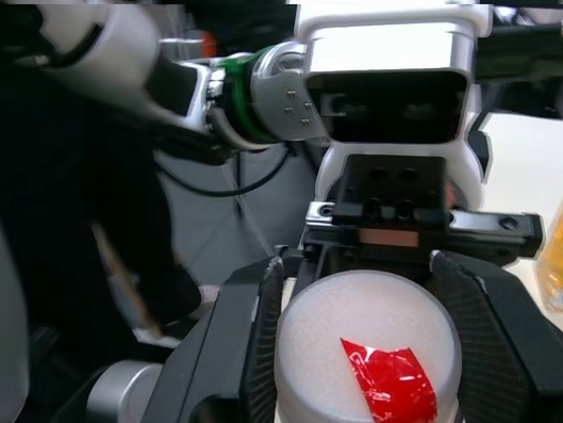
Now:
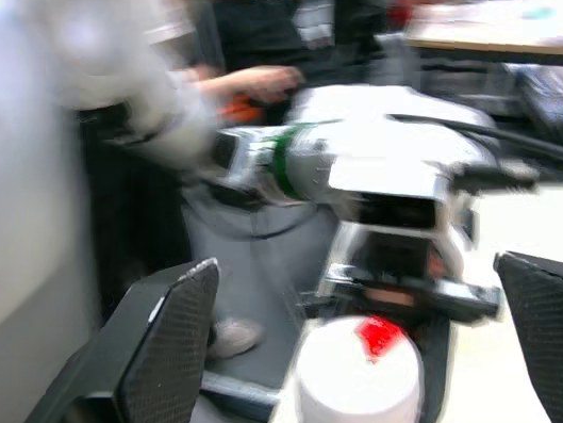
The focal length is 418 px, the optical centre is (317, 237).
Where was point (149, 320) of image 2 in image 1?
on the gripper
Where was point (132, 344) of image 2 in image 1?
on the gripper
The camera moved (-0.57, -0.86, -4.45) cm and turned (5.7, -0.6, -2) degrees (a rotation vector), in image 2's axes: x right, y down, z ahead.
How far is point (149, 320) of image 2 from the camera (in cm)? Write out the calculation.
Same point in image 1: it moves with the camera, so can't triangulate
Depth ≈ 6.7 cm
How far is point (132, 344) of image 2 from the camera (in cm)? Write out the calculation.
Same point in image 1: it moves with the camera, so can't triangulate
Depth ≈ 6.3 cm
